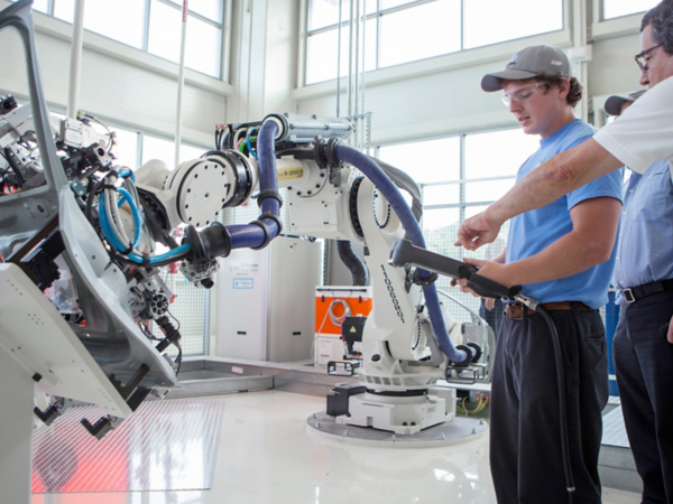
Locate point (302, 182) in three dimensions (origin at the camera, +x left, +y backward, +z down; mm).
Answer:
(235, -3705, -486)

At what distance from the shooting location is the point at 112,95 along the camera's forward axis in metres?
8.35

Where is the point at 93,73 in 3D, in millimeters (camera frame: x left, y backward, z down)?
(3626, -8104, -2676)

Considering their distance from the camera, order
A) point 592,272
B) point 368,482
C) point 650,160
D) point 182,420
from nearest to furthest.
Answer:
point 650,160
point 592,272
point 368,482
point 182,420

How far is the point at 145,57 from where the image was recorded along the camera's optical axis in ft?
28.5

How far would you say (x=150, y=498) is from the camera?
2909 millimetres

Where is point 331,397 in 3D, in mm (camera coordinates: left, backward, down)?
(43, -4809, 1307)

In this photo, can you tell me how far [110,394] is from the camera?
1.85 metres

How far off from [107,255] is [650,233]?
212cm

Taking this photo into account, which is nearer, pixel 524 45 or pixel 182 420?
pixel 182 420

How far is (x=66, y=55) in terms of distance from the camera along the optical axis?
7732mm

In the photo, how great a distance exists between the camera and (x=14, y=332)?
180 centimetres

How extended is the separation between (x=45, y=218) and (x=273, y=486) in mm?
2108

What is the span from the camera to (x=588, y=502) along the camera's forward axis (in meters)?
1.54

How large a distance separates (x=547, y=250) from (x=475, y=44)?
25.9ft

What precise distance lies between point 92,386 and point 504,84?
1.78 m

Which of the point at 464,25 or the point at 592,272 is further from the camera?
the point at 464,25

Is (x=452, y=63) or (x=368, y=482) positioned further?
(x=452, y=63)

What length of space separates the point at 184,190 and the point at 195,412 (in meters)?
3.21

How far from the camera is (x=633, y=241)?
2213 mm

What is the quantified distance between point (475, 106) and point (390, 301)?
5.26m

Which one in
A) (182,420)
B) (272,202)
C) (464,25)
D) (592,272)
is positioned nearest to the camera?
(592,272)

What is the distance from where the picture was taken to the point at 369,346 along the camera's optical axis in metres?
4.31
